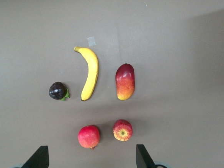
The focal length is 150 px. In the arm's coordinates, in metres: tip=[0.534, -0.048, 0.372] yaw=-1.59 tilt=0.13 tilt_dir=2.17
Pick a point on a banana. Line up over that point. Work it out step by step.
Banana: pixel (90, 71)
Where the gripper would land: (110, 92)
Offset right in the picture ≈ -0.067 m
Offset up in the picture ≈ 0.077 m
Picture right, in the arm's axes = (cos(yaw), sin(yaw)) = (cos(-1.59), sin(-1.59)) = (-0.019, -1.000)
Picture up, in the arm's axes = (-sin(yaw), cos(yaw)) = (1.000, -0.019)
Move = offset right × picture right + offset up × picture up = -0.067 × (-0.019, -1.000) + 0.077 × (1.000, -0.019) = (0.078, 0.066) m
Target = tip + move = (0.534, -0.048) + (0.078, 0.066) = (0.612, 0.018) m
Distance to move = √(0.078² + 0.066²) = 0.102 m
Already lined up (within 0.02 m)? 0.102 ≥ 0.02, so no
